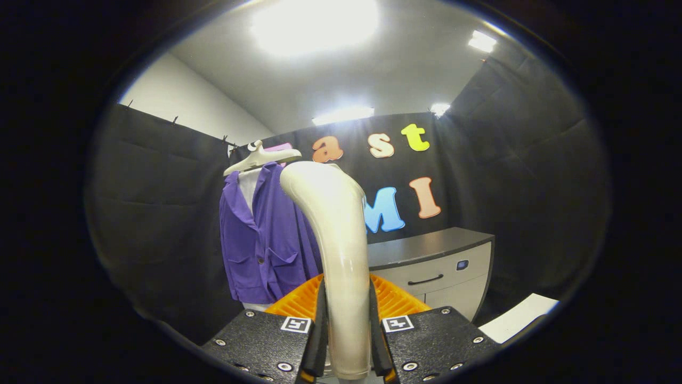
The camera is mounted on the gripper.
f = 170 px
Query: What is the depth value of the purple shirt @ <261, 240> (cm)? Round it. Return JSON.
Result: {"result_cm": 50}
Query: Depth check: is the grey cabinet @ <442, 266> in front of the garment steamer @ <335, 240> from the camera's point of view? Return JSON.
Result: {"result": false}
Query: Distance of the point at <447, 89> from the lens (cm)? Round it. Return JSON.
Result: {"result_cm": 219}
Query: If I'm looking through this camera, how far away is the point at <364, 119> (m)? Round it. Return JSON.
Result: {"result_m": 1.29}
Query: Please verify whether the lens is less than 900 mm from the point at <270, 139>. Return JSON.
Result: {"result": false}
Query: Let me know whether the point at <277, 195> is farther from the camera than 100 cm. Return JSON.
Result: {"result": false}
